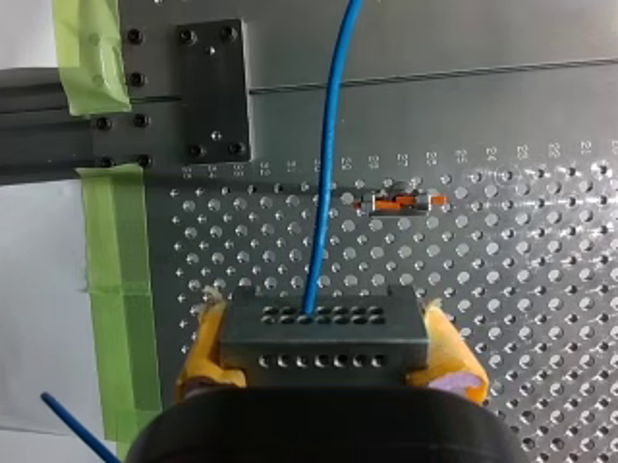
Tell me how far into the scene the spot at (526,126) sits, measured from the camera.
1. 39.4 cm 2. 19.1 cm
1. 39.4 cm
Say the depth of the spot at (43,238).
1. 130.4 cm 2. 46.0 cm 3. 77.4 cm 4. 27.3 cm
2. 46.0 cm
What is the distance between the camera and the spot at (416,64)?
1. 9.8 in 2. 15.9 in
2. 15.9 in
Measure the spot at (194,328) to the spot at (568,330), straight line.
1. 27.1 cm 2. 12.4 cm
1. 27.1 cm
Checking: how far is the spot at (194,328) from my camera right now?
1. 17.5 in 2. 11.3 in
1. 17.5 in
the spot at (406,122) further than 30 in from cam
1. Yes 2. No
2. No
